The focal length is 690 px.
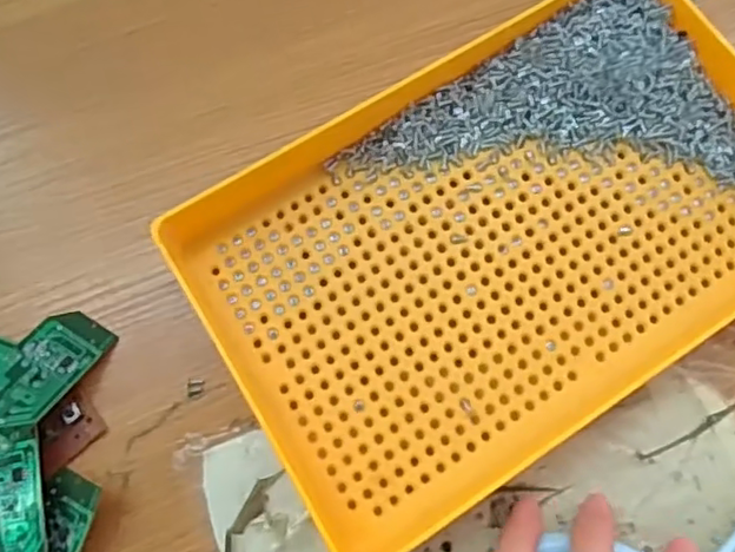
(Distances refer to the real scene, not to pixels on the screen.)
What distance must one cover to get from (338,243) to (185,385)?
0.279 ft

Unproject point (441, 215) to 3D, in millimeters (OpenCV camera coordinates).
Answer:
(31, -26, 293)

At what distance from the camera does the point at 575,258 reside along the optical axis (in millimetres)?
290

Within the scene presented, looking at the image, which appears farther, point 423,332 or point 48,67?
point 48,67

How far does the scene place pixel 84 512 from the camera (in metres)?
0.261

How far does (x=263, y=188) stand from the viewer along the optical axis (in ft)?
0.968

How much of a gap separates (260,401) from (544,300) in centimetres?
12.1

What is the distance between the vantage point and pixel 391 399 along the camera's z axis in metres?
0.275

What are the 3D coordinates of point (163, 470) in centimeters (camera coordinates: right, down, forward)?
(-8.1, 7.5, 27.9)

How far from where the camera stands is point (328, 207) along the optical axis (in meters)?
0.293

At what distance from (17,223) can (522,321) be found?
0.222 m

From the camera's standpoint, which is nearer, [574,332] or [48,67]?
[574,332]

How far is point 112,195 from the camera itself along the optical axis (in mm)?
309

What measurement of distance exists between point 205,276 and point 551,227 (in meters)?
0.146

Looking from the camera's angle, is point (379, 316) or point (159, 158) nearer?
point (379, 316)

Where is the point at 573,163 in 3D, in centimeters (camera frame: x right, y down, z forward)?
(8.9, -4.9, 29.9)

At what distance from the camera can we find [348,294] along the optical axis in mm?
283

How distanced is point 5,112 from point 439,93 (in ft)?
0.664

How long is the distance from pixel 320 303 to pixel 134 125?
127mm

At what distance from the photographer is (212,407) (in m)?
0.285

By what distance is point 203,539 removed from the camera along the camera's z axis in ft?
0.894
